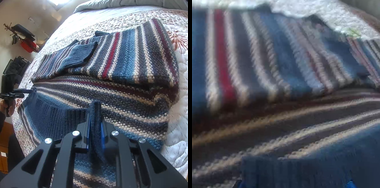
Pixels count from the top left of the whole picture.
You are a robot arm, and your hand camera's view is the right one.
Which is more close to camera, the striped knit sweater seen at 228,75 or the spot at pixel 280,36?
Checking the striped knit sweater seen at 228,75 against the spot at pixel 280,36, the one with less depth is the striped knit sweater seen at 228,75.

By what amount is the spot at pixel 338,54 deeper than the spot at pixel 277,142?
Measured from the camera, the spot at pixel 338,54 sits behind the spot at pixel 277,142 by 138 millimeters.

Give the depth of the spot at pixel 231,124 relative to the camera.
The depth of the spot at pixel 231,124 is 139 millimeters.

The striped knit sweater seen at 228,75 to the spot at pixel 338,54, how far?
A string stretched from the striped knit sweater seen at 228,75 to the spot at pixel 338,54 would measure 203 millimeters.

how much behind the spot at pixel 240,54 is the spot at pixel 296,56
Along the optical axis, the spot at pixel 296,56 is offset behind the spot at pixel 240,54 by 43 millimeters.

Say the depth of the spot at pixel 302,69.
The spot at pixel 302,69 appears at a camera distance of 213 millimeters.

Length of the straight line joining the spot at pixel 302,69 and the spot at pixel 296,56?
The spot at pixel 296,56 lies at a distance from the spot at pixel 302,69 of about 20 millimeters.

